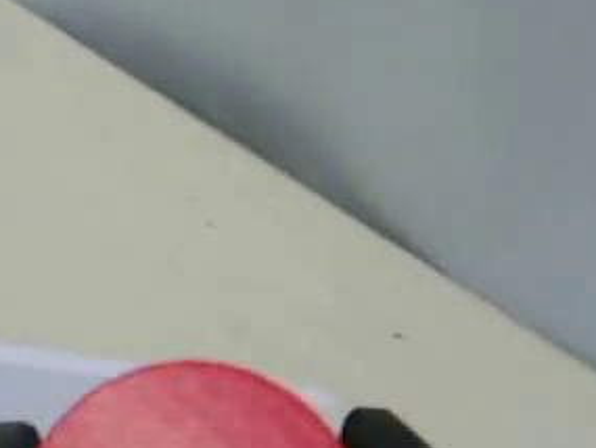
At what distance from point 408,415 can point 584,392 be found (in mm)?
38

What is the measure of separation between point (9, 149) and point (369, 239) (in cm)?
8.4

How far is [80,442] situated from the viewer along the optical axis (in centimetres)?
9.9

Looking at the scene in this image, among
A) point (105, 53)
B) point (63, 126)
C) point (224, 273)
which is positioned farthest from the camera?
point (105, 53)

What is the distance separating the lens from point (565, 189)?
0.208 m

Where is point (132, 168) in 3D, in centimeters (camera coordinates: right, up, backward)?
(-3.8, 1.3, -23.4)

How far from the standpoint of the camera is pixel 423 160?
0.226 metres

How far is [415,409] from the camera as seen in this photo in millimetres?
197

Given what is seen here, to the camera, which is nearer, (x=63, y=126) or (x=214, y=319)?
(x=214, y=319)

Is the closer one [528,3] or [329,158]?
[528,3]

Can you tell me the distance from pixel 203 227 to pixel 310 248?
24mm

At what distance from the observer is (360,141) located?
235 mm

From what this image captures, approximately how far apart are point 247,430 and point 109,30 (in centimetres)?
18.8

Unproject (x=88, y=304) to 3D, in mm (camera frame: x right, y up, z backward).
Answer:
(-41, -16, -198)

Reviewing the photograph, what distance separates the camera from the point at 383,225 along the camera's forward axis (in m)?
0.240

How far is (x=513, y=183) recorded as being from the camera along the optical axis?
0.704 feet

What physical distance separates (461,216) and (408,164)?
16 mm

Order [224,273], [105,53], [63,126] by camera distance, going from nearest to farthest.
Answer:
1. [224,273]
2. [63,126]
3. [105,53]

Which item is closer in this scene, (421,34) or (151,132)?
(421,34)

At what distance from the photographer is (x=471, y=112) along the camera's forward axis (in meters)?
0.213

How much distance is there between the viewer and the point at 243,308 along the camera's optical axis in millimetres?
207

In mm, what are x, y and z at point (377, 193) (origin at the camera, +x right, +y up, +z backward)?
(18, 7, -239)
